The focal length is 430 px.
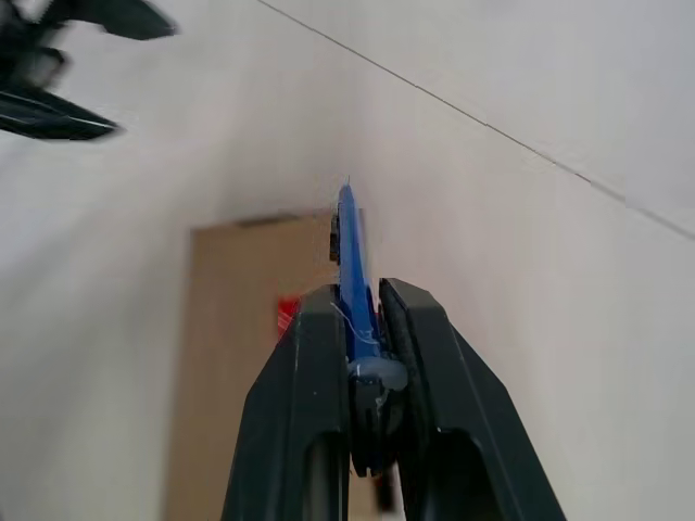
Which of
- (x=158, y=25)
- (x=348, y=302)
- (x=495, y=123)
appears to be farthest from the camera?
(x=495, y=123)

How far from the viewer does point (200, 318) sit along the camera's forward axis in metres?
0.210

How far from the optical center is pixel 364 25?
1.277ft

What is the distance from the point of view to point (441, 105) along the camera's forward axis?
327 mm

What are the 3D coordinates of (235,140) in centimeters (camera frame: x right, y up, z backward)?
(-8.4, 9.6, -34.8)

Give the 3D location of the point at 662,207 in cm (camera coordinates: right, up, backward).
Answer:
(19.6, 3.1, -25.6)

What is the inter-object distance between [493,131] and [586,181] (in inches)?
2.82

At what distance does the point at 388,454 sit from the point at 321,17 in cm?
42.8

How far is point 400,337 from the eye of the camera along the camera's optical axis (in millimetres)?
74

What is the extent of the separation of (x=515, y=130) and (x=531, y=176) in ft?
0.135

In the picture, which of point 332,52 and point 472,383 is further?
point 332,52

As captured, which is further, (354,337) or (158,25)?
(158,25)

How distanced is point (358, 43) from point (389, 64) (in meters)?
0.041

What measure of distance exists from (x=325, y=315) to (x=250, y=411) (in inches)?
0.86

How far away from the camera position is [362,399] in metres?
0.065

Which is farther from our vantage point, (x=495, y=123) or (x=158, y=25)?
(x=495, y=123)

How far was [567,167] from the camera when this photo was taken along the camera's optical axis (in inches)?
11.04

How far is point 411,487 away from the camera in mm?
64

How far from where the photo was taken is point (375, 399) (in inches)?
2.54

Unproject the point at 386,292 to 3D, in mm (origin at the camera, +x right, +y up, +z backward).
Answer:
(10, -7, -89)

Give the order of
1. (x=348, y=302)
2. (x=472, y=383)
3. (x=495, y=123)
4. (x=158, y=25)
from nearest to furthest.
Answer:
1. (x=472, y=383)
2. (x=348, y=302)
3. (x=158, y=25)
4. (x=495, y=123)

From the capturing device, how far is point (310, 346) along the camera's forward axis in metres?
0.068

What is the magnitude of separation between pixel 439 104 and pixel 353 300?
0.931 ft
